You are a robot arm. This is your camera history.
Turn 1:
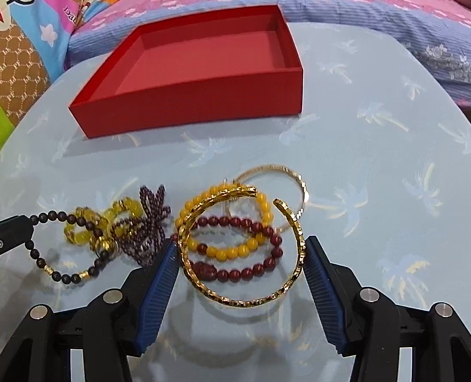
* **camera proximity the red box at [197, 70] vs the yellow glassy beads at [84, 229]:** the yellow glassy beads
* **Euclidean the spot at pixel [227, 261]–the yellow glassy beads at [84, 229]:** 0.13 m
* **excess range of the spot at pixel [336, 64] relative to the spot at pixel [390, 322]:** 0.24 m
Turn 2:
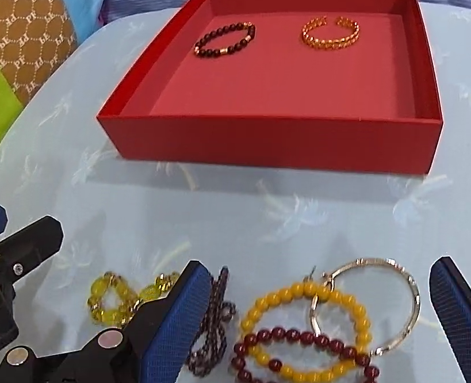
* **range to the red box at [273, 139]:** 0.22 m
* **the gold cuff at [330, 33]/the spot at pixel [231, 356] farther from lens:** the gold cuff at [330, 33]
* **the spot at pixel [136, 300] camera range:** 0.21 m
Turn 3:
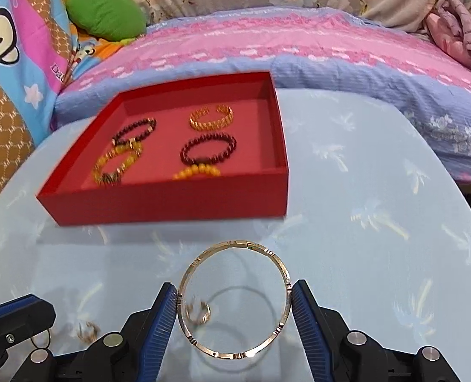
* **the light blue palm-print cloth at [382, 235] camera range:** 0.19 m
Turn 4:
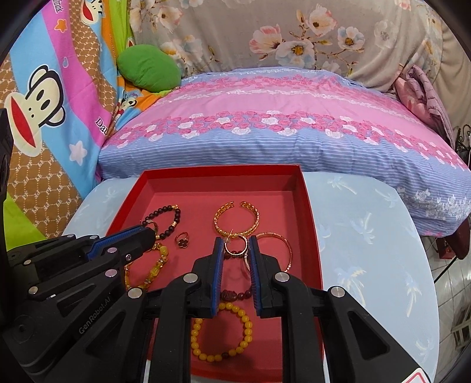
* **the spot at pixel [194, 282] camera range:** 0.08 m
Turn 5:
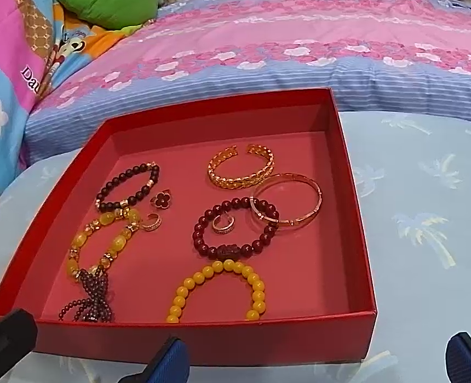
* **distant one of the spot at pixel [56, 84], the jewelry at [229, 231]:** the spot at pixel [56, 84]
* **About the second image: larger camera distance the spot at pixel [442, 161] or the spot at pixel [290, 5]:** the spot at pixel [290, 5]
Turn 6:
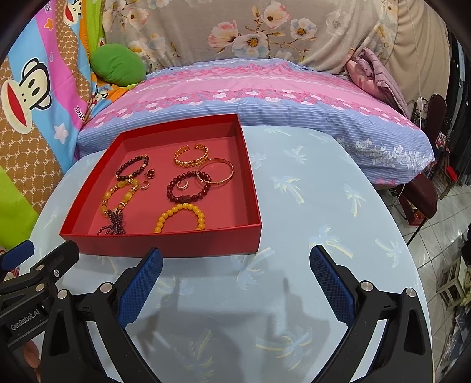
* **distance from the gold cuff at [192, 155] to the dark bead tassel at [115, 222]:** 0.17 m
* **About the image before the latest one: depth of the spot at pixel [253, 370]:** 0.16 m
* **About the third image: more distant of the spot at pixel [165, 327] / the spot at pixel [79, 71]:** the spot at pixel [79, 71]
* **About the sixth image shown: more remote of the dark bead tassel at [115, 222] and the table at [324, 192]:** the table
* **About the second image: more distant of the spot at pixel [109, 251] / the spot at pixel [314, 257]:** the spot at pixel [109, 251]
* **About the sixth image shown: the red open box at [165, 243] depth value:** 0.15 m
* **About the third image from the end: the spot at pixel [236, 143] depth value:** 0.32 m
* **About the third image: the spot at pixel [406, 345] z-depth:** 0.13 m
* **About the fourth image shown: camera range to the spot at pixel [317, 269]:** 0.14 m
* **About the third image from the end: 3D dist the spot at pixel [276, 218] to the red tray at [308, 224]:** 0.06 m
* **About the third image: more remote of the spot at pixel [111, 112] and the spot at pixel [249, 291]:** the spot at pixel [111, 112]
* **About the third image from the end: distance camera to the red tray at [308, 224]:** 0.18 m
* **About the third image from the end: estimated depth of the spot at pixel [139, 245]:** 0.12 m
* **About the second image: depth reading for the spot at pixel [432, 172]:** 0.21 m
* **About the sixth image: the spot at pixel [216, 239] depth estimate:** 0.15 m
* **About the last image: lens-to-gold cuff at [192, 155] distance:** 0.30 m
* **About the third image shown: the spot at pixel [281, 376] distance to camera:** 0.13 m
